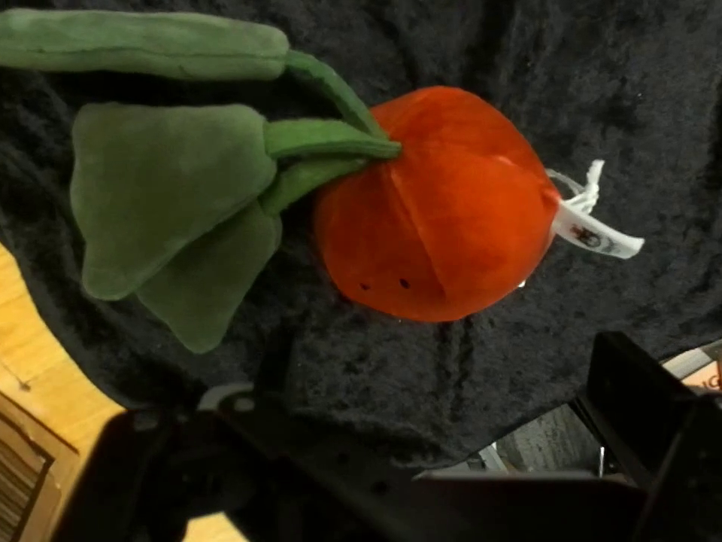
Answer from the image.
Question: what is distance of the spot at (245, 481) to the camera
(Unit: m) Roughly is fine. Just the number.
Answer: 0.11

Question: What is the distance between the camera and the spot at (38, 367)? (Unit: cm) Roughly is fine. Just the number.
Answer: 22

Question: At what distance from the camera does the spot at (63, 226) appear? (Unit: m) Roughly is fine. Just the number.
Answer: 0.20

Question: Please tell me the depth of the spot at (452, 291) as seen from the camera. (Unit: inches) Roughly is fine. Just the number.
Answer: 7

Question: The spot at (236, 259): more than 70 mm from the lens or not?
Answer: Yes

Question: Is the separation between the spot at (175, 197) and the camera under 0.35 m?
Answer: Yes

